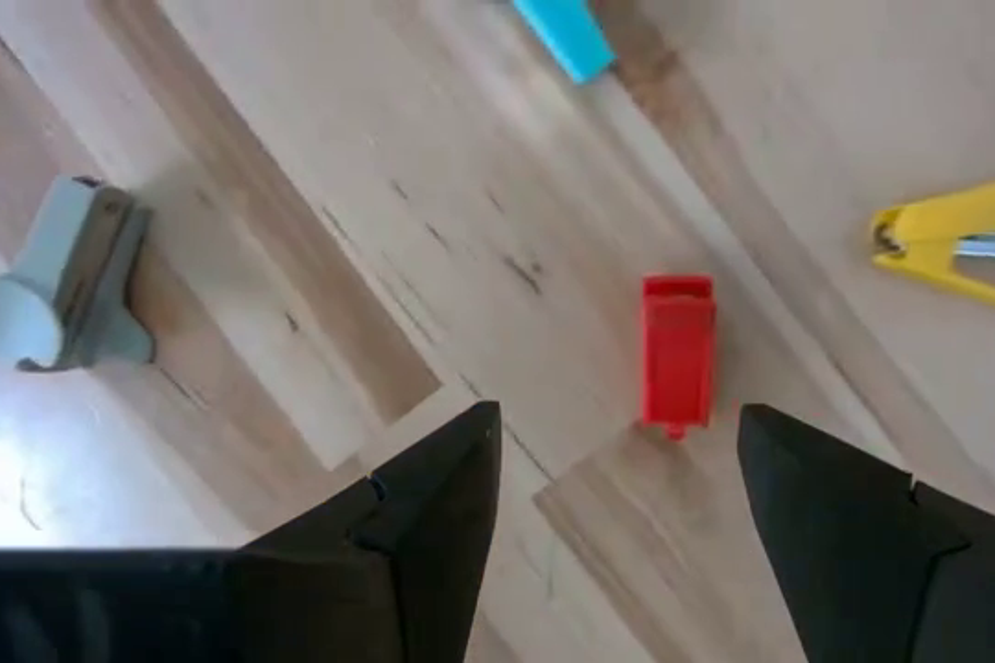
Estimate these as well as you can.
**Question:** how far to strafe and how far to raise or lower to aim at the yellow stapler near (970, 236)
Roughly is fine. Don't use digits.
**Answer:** Eight centimetres right and three centimetres up

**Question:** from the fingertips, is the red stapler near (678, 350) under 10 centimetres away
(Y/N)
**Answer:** Y

